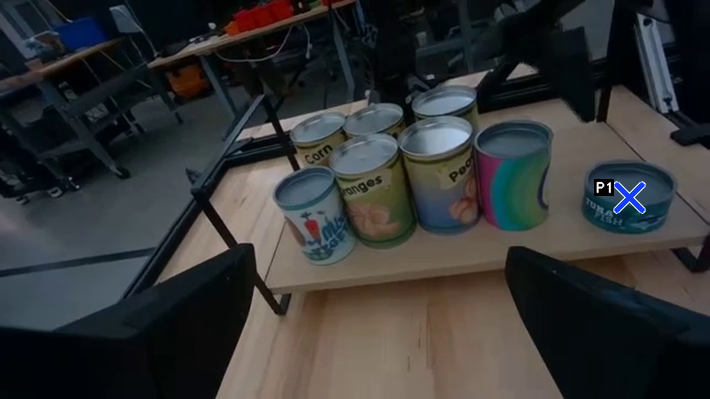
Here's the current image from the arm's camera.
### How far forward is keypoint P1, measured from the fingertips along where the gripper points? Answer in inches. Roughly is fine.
8 inches

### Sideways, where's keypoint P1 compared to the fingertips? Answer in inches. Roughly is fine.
Right: 9 inches

